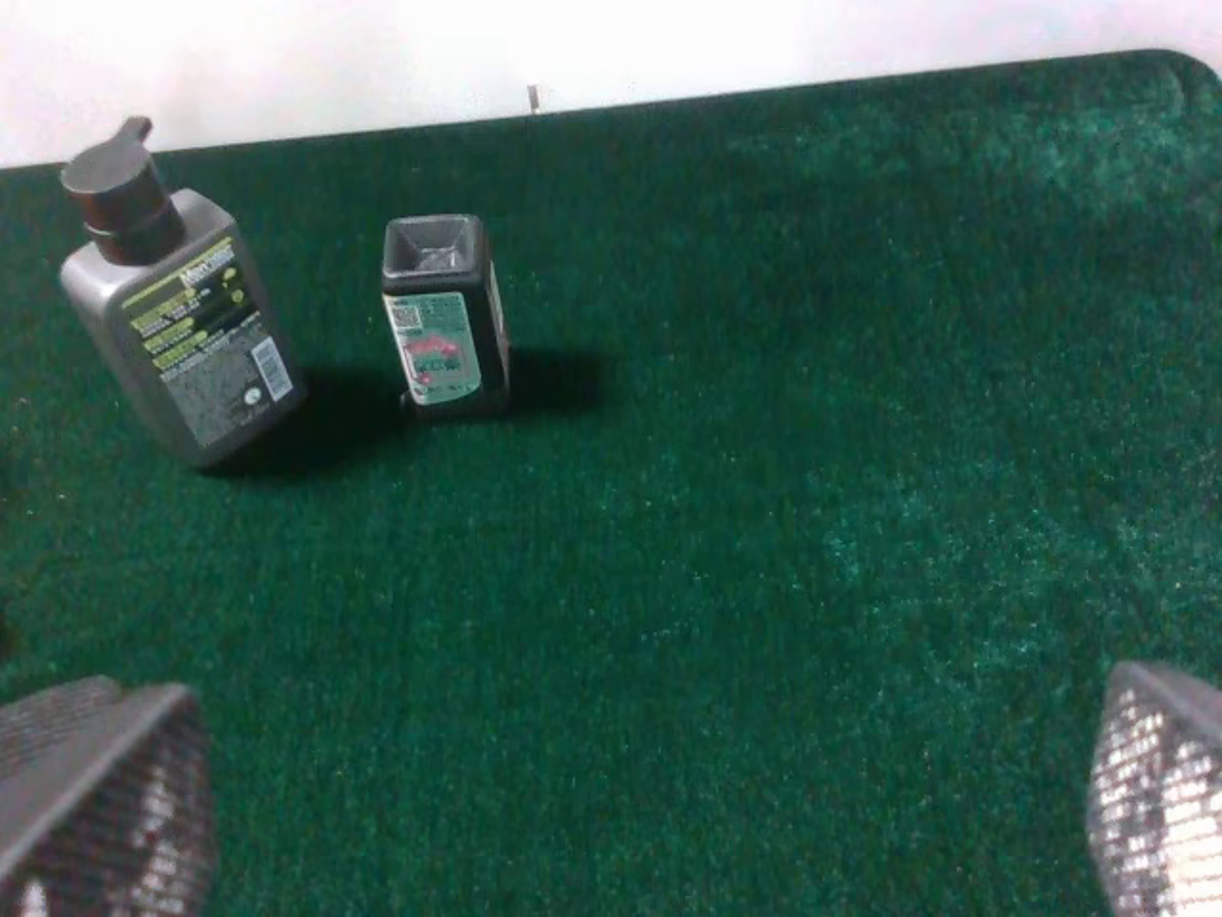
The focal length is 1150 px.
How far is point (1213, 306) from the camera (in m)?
0.521
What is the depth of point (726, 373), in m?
0.516
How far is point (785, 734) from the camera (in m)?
0.401
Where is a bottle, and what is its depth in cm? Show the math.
Pixel: (163, 287)
Endpoints: (86, 151), (256, 436)
Span in the image = sqrt((256 - 86)^2 + (436 - 151)^2) = 332 px
Real span ≈ 13.8 cm
Distance = focal length * real span / span in the image = 1150 * 13.8 / 332 = 47.8 cm
